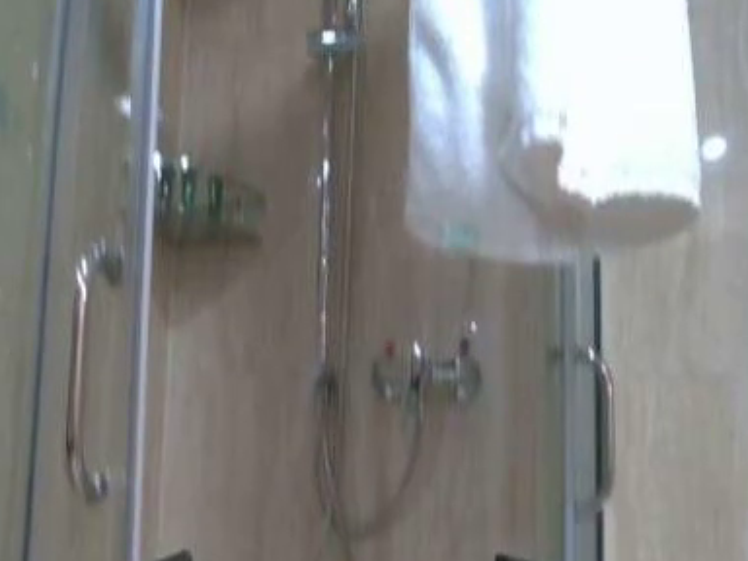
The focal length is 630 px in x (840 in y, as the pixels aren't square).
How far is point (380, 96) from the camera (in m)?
1.260
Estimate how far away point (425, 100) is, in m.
0.517
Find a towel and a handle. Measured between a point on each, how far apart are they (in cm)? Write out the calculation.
Towel: pixel (554, 143), depth ≈ 46.4 cm
Handle: pixel (104, 260), depth ≈ 48.9 cm
Gap across the image ≈ 34.5 cm
Depth gap = 48.9 - 46.4 = 2.5 cm
Straight-line distance = sqrt(gap across the image^2 + depth gap^2) = sqrt(34.5^2 + 2.5^2) = 34.6 cm
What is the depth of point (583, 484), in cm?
71.7
